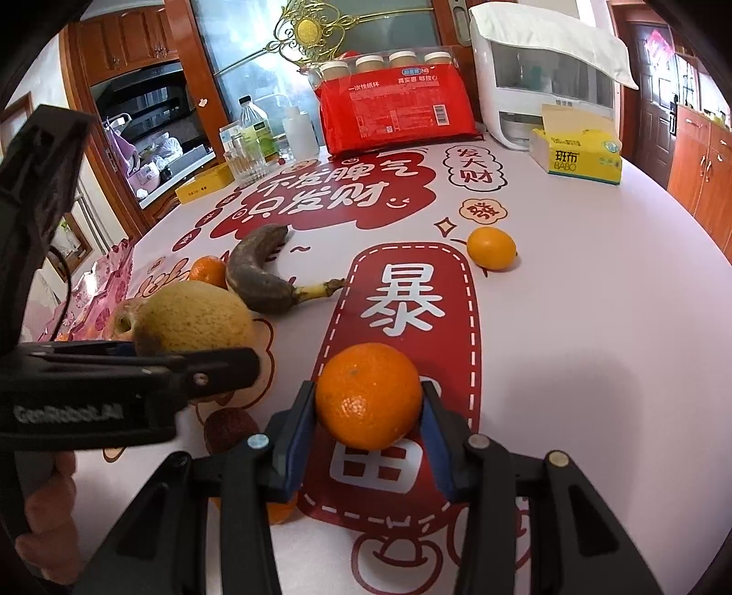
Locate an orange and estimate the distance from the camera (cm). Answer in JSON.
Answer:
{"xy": [368, 396], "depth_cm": 9.6}

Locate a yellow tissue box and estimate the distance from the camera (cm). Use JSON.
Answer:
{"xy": [577, 155], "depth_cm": 25.6}

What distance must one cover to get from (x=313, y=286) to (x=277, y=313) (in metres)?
0.036

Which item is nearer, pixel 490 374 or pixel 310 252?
pixel 490 374

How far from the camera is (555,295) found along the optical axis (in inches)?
6.39

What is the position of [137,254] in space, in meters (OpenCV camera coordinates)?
(-0.497, -0.131, 0.441)

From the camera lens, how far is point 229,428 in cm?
11.9

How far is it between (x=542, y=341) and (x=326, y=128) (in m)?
0.493

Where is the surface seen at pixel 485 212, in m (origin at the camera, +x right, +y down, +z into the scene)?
(0.118, -0.103, 0.248)

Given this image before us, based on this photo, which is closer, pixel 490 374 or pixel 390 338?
pixel 490 374

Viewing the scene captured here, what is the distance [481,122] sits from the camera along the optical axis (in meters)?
0.475

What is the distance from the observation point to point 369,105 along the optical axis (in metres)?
0.392

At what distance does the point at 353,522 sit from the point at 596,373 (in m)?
0.152

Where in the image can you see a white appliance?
(539, 78)

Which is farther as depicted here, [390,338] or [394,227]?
[394,227]

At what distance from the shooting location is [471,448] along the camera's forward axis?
0.228 feet

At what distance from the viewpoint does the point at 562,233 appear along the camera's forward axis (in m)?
0.206

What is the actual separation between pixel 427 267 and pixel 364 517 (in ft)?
0.563

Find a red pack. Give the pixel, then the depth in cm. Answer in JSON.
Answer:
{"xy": [397, 114], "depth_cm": 39.9}

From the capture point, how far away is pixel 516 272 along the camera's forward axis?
0.606 feet

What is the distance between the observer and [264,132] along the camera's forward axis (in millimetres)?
530
